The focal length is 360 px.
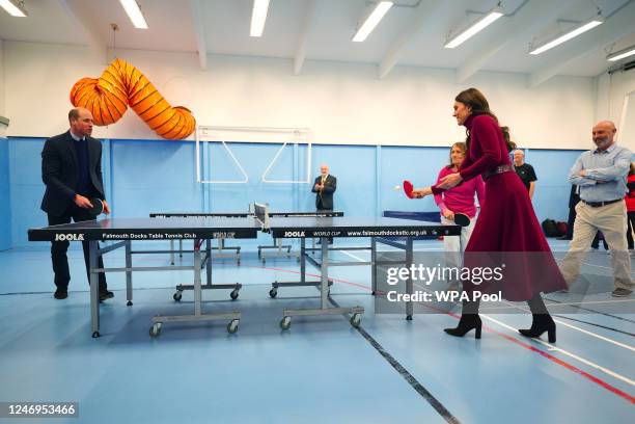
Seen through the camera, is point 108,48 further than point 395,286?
Yes

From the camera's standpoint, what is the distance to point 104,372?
6.72ft

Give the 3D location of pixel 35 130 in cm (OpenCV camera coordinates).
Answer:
(-609, -176, 786)

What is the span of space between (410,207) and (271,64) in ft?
16.4

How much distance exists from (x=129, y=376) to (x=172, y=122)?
651 centimetres

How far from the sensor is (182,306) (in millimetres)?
3426

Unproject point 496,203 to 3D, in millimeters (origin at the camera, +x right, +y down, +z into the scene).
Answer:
(1121, -55, 2277)

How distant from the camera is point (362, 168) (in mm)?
9266

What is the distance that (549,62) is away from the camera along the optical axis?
9305mm

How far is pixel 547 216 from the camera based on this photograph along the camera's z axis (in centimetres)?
1010

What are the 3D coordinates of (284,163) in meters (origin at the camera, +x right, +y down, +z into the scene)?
(-0.80, -1.19, 8.95)

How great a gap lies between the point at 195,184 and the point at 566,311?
7.55 m

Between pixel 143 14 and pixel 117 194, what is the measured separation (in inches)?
152

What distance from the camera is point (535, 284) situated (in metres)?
2.30

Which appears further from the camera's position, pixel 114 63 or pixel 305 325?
pixel 114 63

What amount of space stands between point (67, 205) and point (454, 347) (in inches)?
141

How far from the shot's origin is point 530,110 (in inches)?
389

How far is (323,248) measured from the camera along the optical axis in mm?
2771

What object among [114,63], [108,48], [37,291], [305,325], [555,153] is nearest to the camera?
[305,325]

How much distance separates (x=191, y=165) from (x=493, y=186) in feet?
24.7

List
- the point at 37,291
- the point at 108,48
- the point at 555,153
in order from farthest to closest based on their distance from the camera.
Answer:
the point at 555,153 > the point at 108,48 > the point at 37,291

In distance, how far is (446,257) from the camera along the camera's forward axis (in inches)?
156

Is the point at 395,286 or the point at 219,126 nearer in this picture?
the point at 395,286
